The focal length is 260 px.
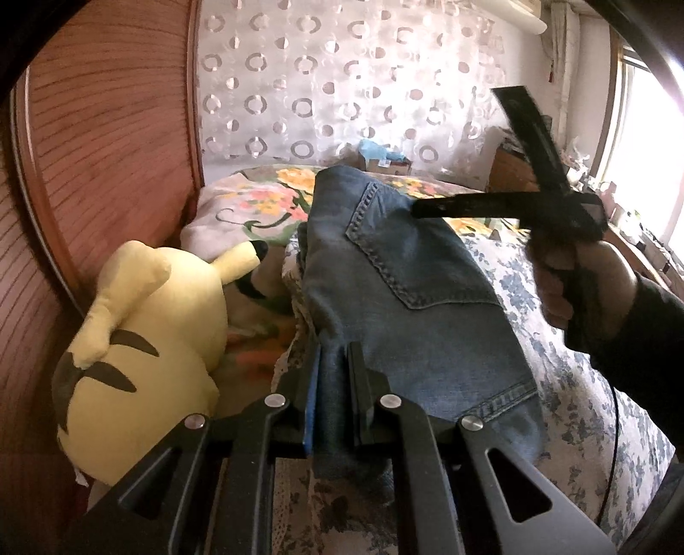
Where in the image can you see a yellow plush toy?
(141, 342)

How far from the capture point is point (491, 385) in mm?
119

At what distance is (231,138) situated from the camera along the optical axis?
1574mm

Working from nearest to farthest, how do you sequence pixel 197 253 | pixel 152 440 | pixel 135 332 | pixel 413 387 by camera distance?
pixel 413 387 < pixel 152 440 < pixel 135 332 < pixel 197 253

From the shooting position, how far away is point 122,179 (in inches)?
16.53

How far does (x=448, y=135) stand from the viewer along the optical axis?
1639 millimetres

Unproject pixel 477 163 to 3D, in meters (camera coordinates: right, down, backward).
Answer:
(1.172, -1.012, -1.777)

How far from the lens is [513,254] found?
321 mm

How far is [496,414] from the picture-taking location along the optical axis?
108 mm

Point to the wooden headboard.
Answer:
(107, 150)

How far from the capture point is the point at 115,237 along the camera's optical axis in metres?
0.427

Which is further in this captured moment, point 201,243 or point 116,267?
point 201,243

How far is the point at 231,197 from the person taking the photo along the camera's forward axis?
76.1 centimetres

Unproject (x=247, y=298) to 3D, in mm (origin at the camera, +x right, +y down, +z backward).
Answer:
(-166, 24, -476)

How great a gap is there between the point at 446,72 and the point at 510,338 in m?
2.058

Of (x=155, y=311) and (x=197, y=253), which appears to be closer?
(x=155, y=311)

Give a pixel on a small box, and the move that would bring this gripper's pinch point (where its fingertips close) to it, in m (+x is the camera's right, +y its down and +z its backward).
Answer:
[385, 162], offset (0.338, -0.871, -1.503)

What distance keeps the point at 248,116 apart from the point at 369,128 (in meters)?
0.863

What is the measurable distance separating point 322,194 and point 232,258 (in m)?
0.298

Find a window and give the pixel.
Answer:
(650, 150)

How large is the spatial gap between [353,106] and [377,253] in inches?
71.54
